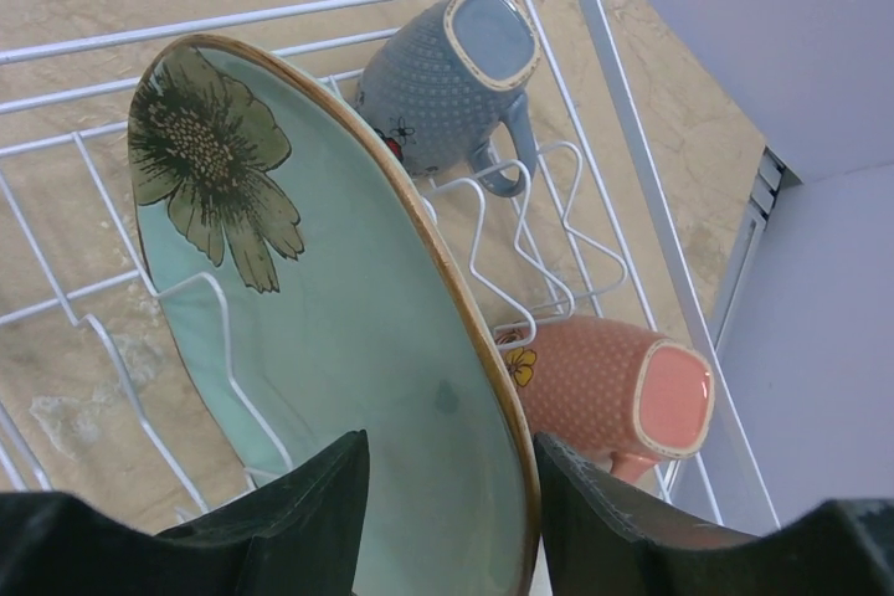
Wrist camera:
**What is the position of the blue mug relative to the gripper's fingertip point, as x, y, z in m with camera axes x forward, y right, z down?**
(0.063, -0.002, -0.126)

